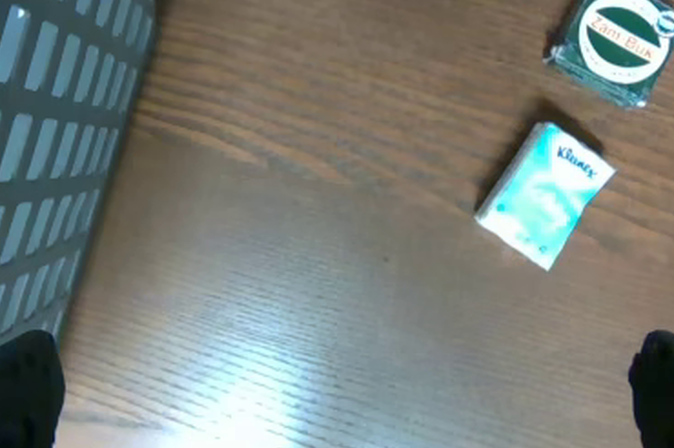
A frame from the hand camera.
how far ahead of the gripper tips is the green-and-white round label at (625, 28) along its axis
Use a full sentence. In the pointing direction, the distance still to close between the jaws and the green-and-white round label at (625, 28) is 28.6 centimeters.
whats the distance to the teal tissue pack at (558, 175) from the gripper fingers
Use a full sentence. Distance from the claw tips to the teal tissue pack at (558, 175) is estimated at 28.4 centimeters.
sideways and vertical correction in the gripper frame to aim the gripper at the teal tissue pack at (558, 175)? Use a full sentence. The alignment correction needed for the teal tissue pack at (558, 175) in the tool frame is 12.7 centimeters right and 9.0 centimeters down.
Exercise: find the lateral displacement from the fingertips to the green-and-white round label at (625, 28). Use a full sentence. Seen from the wrist camera, the green-and-white round label at (625, 28) is offset from the fingertips by 17.2 centimeters right.
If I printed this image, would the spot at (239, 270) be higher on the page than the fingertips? Yes.
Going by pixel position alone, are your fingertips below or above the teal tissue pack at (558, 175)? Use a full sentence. The fingertips appear below the teal tissue pack at (558, 175) in the 2D image.
